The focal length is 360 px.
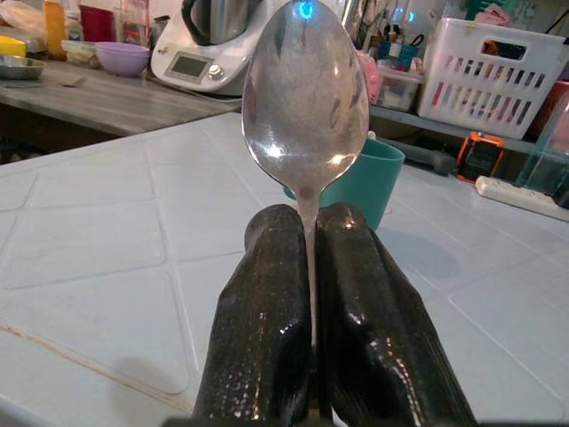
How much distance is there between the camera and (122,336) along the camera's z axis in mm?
202

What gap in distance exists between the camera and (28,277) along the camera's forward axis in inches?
9.04

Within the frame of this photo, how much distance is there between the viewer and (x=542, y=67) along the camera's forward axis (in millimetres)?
678

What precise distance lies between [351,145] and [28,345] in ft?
0.631

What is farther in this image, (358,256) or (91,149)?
(91,149)

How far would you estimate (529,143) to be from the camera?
728mm

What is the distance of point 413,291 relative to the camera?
0.068 m

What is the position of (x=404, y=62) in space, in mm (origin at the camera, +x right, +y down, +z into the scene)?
(300, -373, 929)

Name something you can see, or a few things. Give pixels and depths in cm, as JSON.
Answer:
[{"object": "spoon", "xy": [306, 108], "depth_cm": 11.4}]

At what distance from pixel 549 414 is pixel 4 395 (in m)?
0.292

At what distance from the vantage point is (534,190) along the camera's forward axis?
683mm

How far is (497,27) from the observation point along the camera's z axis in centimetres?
67.3

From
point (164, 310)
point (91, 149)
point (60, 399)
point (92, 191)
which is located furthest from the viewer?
point (91, 149)

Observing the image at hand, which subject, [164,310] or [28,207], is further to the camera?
[28,207]

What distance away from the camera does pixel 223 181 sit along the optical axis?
447 mm

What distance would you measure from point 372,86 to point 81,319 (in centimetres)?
70.1

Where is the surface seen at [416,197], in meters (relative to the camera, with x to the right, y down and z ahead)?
(0.197, -0.016, 0.551)

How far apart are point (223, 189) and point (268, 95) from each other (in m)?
0.315
